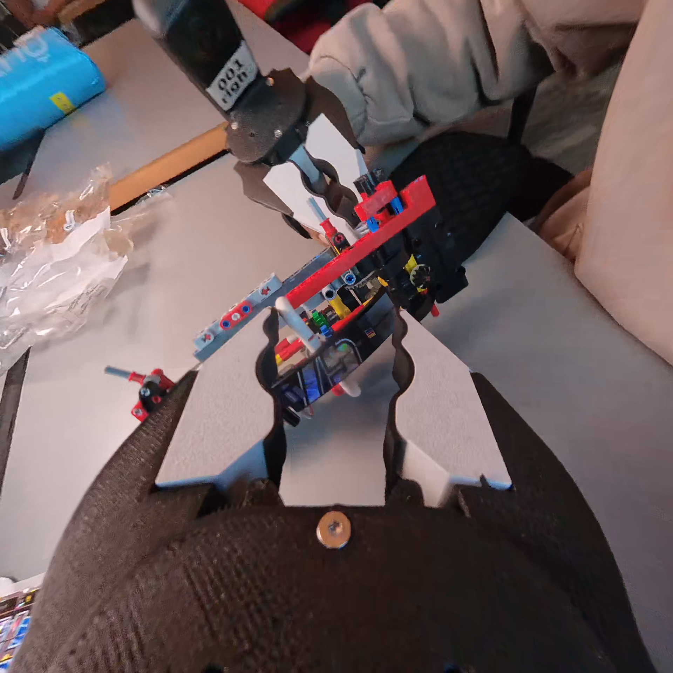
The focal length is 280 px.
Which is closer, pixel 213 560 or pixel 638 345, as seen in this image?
pixel 213 560

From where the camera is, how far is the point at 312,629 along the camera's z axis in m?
0.040

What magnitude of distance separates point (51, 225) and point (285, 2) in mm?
673

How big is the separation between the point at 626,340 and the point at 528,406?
8.3cm

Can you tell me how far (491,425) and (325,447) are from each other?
169 millimetres

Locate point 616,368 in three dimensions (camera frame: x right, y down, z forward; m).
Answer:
(0.191, 0.022, 0.193)

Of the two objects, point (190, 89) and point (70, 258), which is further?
point (190, 89)

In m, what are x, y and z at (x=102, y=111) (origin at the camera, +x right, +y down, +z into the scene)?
(-0.524, -0.504, 0.633)

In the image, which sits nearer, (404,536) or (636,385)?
(404,536)

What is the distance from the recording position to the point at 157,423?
2.91 inches

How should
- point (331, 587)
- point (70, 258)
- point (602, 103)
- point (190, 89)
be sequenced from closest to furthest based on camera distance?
point (331, 587), point (70, 258), point (190, 89), point (602, 103)

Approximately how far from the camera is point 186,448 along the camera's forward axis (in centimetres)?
6.8

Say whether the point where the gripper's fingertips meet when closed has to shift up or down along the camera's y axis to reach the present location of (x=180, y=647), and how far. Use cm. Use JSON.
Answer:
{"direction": "down", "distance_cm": 5.6}

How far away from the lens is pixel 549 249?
0.244 meters

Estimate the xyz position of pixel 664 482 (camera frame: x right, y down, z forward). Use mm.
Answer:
(189, 84, 162)

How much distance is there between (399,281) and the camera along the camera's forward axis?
0.544 feet

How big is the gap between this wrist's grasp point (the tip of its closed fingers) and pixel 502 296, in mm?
165

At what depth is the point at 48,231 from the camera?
401mm

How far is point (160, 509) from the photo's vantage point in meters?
0.056

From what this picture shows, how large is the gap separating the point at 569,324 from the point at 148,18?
318 millimetres

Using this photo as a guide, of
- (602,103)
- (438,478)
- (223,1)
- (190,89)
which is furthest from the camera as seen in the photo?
(602,103)

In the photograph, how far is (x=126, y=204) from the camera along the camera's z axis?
1.572 ft

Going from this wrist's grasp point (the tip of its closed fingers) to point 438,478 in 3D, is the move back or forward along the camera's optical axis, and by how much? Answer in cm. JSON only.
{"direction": "back", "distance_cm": 8.9}

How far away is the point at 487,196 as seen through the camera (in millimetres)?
262

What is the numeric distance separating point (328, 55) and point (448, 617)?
1.240 feet

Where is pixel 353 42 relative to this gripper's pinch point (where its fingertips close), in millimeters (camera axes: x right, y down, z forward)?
(15, -252, 103)

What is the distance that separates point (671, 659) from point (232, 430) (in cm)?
23.7
